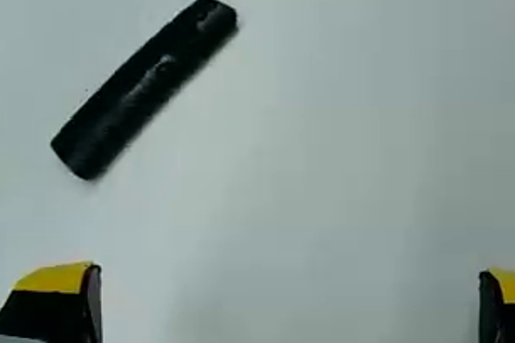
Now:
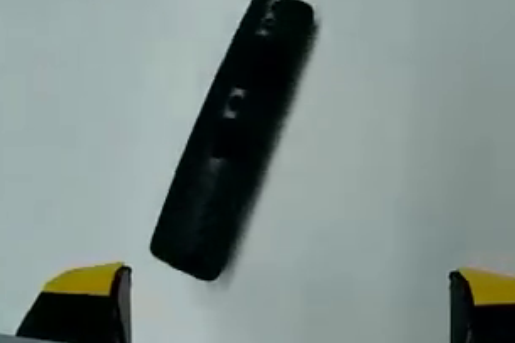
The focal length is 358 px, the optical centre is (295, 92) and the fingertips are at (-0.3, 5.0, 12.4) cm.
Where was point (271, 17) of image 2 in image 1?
[206, 14]
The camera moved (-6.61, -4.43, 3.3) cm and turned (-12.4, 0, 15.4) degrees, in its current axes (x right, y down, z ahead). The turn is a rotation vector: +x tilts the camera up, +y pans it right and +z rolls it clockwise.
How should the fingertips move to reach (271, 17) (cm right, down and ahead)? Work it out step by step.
In image 1: (206, 14)
Lens distortion: small
Corrected for the turn = (206, 14) rotated by (12.4, 0, -15.4) degrees = (171, -42)
Shift in x = 171 - 271 = -100 px
Pixels from centre = 171 - 295 = -124 px
Depth = (focal length · move right - pixels from centre · move ahead) / shift = (358 · (-6.61) - (-124) · 3.3) / (-100) = (-2366.38 - (-409.2)) / (-100) = -1957.18 / (-100) = 19.6 cm
Right of the camera = (x - centre x) · depth / focal length = (271 - 295) · 19.6 / 358 = -1.3 cm
Down from the camera = (y - centre y) · depth / focal length = (17 - 92) · 19.6 / 358 = -4.1 cm
From the fingertips = (right, down, depth) - fingertips = (-1.3, -4.1, 19.6) - (-0.3, 5.0, 12.4) = (-1.0, -9.1, 7.2) cm
Between the fingers? no
